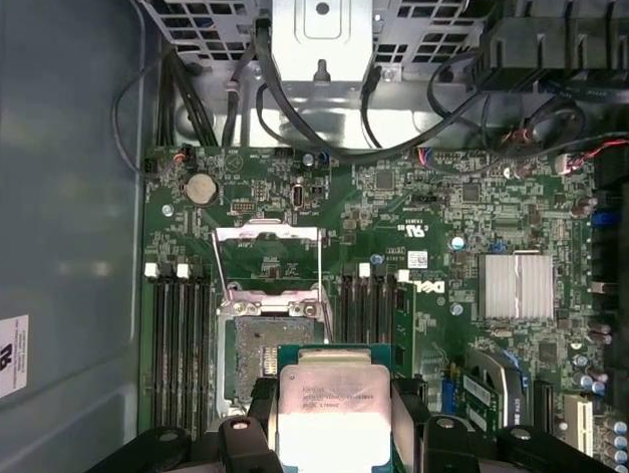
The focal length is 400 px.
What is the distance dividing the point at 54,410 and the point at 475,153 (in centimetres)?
28.1

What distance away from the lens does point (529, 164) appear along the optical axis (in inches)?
10.51

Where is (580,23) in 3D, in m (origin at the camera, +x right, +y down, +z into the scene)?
(0.132, -0.105, 0.196)

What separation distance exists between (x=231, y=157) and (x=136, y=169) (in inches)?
2.38

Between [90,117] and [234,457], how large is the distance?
7.51 inches

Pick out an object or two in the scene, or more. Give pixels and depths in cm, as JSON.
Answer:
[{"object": "cpu cover", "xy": [267, 258], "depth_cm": 26.6}]

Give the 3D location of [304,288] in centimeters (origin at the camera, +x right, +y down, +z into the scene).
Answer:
(-0.7, 3.5, 26.5)

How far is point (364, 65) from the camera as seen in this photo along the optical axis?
0.622ft

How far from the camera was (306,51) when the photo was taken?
0.19 metres

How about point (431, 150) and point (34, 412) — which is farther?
point (431, 150)

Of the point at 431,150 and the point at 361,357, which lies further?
the point at 431,150

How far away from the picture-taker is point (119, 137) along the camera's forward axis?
231 millimetres

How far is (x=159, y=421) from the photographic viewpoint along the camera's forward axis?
0.26 meters

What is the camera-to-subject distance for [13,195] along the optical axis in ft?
0.49

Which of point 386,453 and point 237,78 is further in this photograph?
point 237,78

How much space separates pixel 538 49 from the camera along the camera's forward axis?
7.74 inches

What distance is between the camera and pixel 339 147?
28.2cm

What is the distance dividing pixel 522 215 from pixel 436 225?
0.191 feet
